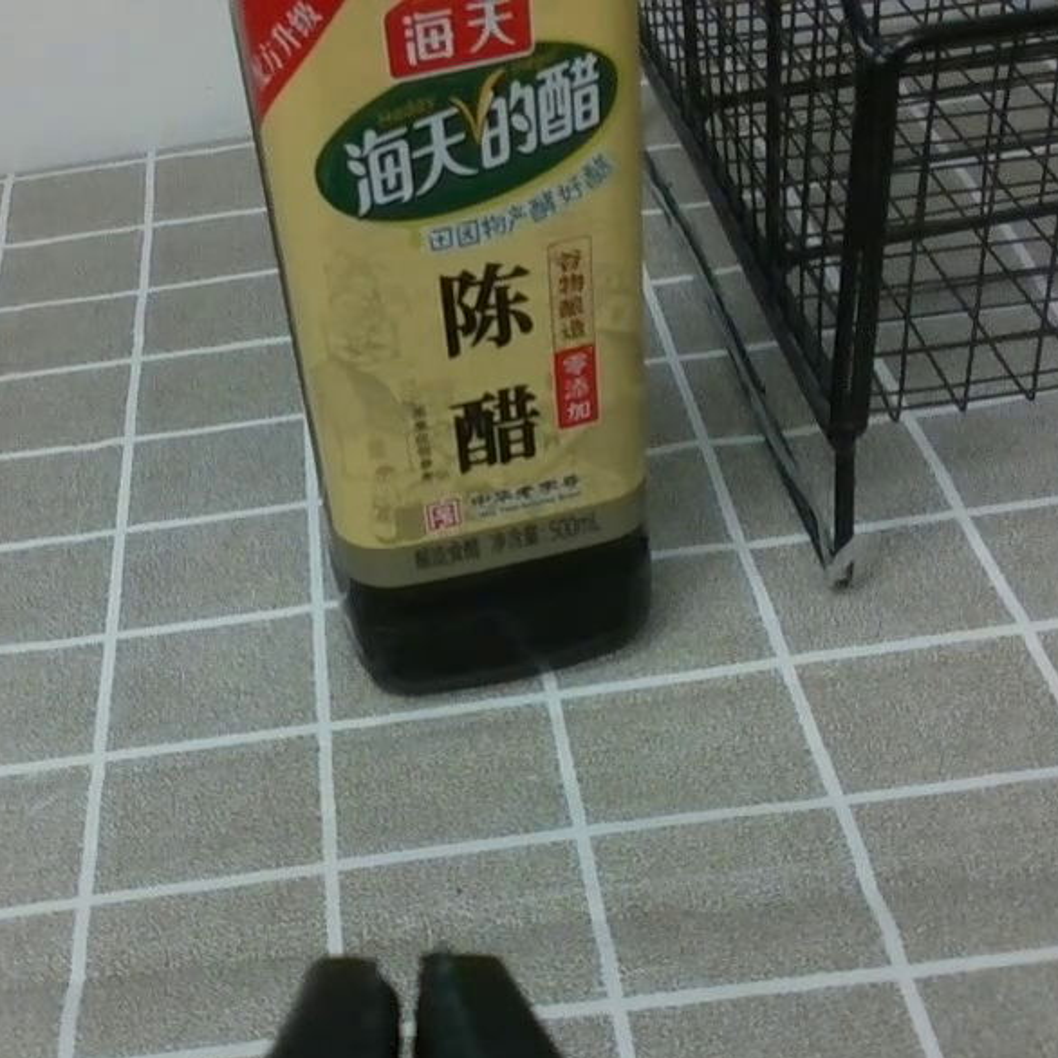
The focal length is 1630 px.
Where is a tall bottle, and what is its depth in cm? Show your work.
Pixel: (472, 360)
Endpoints: (294, 347), (642, 339)
Size in pixels = sqrt((642 - 294)^2 + (347 - 339)^2) = 348 px
Real size: about 6.2 cm
Depth = focal length * real size / size in pixels = 1630 * 6.2 / 348 = 29.0 cm
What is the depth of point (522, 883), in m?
0.308
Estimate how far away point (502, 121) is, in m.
0.260
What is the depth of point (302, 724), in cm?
34.8
